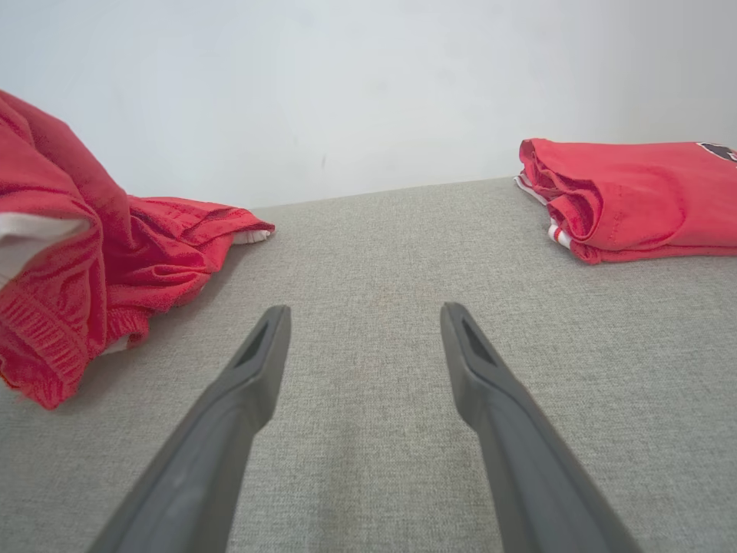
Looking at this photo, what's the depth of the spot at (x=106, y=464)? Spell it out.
seventeen centimetres
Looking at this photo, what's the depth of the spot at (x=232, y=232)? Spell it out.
thirty centimetres
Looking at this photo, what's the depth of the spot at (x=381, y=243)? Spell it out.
thirty centimetres
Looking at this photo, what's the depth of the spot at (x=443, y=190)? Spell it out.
thirty-nine centimetres
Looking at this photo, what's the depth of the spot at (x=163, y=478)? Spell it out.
six centimetres
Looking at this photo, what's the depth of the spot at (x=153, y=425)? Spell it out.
eighteen centimetres
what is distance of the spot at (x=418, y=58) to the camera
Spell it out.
forty-nine centimetres
